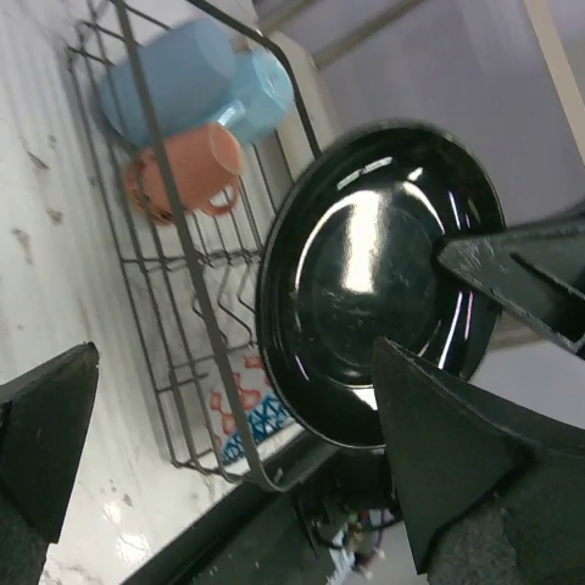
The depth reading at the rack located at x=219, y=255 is 0.521 m.
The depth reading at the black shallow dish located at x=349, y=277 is 0.229 m.
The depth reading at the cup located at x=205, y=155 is 0.367 m.
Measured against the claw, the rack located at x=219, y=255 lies left.
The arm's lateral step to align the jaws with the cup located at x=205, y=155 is 0.023 m to the left.
